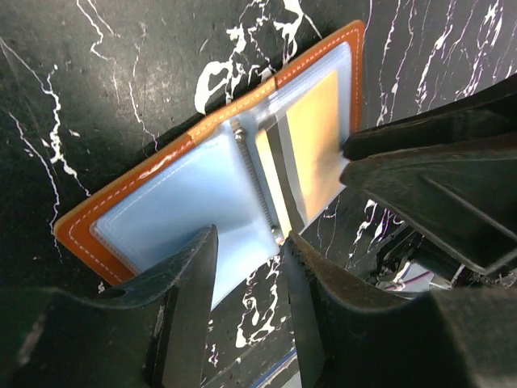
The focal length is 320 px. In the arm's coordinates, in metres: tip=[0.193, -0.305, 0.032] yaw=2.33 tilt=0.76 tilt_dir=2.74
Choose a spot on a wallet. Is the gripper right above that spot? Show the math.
Wallet: pixel (254, 171)
Spot straight below the gripper: (238, 227)
Gap right in the picture ≈ 0.011 m
Gap up in the picture ≈ 0.027 m
Picture right, in the arm's axes = (cos(yaw), sin(yaw)) = (cos(2.33), sin(2.33)) = (-0.688, 0.725)
Picture up, in the arm's axes = (-sin(yaw), cos(yaw)) = (-0.725, -0.688)
Move = gap right · picture right + gap up · picture up = 0.011 · (-0.688, 0.725) + 0.027 · (-0.725, -0.688) = (-0.027, -0.011) m
Target = tip + move = (0.193, -0.305) + (-0.027, -0.011) = (0.166, -0.316) m
Length of the move = √((-0.027)² + (-0.011)²) = 0.029 m
Lined up (within 0.02 m)? 0.029 ≥ 0.02, so no
